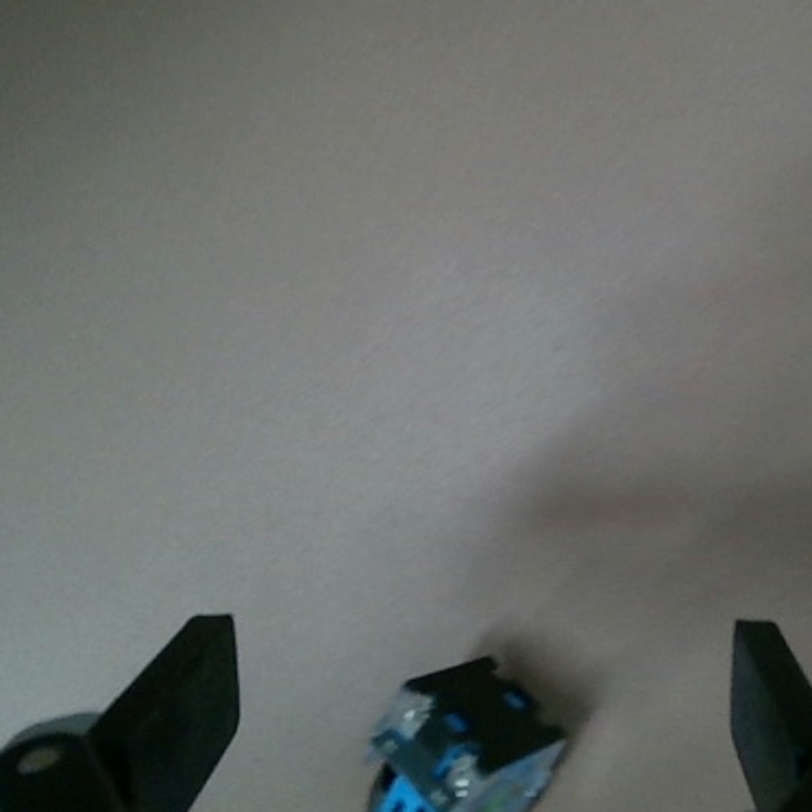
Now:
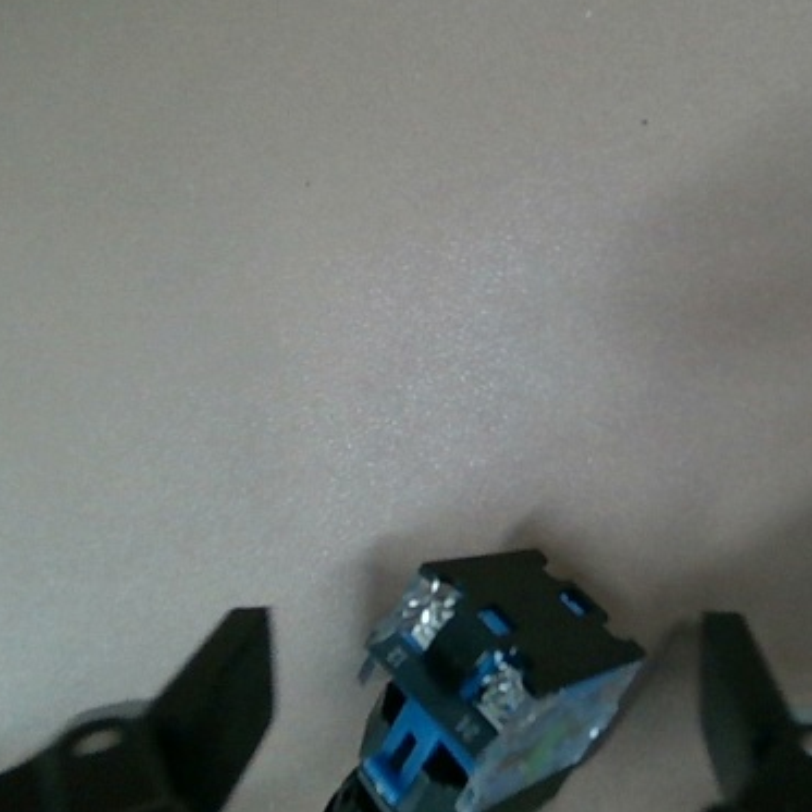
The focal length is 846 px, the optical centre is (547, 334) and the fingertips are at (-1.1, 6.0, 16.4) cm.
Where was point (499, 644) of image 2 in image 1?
[459, 738]
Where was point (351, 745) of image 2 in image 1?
[358, 809]
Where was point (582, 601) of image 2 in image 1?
[523, 696]
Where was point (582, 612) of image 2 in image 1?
[522, 706]
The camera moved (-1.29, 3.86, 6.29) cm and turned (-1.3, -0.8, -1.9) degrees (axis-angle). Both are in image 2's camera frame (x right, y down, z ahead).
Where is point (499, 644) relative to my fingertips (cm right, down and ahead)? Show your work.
Same point in image 1: (459, 738)
Lens distortion: small
Corrected for the turn = (459, 738) rotated by (1.3, 0.8, 1.9) degrees = (459, 711)
Parallax in y = 711 - 644 = 67 px
Pixels from centre = 711 - 334 = 377 px
Depth = (focal length × move down - pixels from centre × move ahead) / parallax = (846 × 3.86 - 377 × 6.29) / 67 = (3265.56 - 2371.33) / 67 = 894.23 / 67 = 13.3 cm
Right of the camera = (x - centre x) × depth / focal length = (499 - 547) × 13.3 / 846 = -0.8 cm
Down from the camera = (y - centre y) × depth / focal length = (644 - 334) × 13.3 / 846 = 4.9 cm
From the fingertips = (right, down, depth) - fingertips = (-0.8, 4.9, 13.3) - (-1.1, 6.0, 16.4) = (0.3, -1.1, -3.1) cm
Between the fingers? maybe
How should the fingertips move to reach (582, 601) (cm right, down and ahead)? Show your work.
Same point in image 1: (523, 696)
Lens distortion: small
Corrected for the turn = (523, 696) rotated by (1.3, 0.8, 1.9) degrees = (523, 673)
Parallax in y = 673 - 601 = 72 px
Pixels from centre = 673 - 334 = 339 px
Depth = (focal length × move down - pixels from centre × move ahead) / parallax = (846 × 3.86 - 339 × 6.29) / 72 = (3265.56 - 2132.31) / 72 = 1133.25 / 72 = 15.7 cm
Right of the camera = (x - centre x) × depth / focal length = (582 - 547) × 15.7 / 846 = 0.6 cm
Down from the camera = (y - centre y) × depth / focal length = (601 - 334) × 15.7 / 846 = 5.0 cm
From the fingertips = (right, down, depth) - fingertips = (0.6, 5.0, 15.7) - (-1.1, 6.0, 16.4) = (1.7, -1.0, -0.7) cm
Between the fingers? yes
